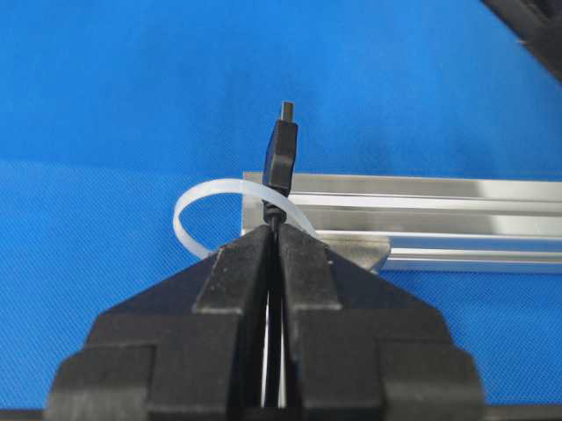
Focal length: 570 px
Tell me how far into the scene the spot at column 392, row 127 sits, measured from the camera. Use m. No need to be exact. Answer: 0.28 m.
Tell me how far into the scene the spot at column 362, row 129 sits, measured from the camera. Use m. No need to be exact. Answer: 0.28 m.
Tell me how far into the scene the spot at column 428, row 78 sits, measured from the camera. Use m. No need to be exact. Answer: 0.30 m.
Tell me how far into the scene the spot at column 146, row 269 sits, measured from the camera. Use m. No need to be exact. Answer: 0.23 m.
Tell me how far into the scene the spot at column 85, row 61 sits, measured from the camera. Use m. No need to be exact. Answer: 0.30 m.
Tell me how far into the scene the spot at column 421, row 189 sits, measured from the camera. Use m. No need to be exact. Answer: 0.22 m.
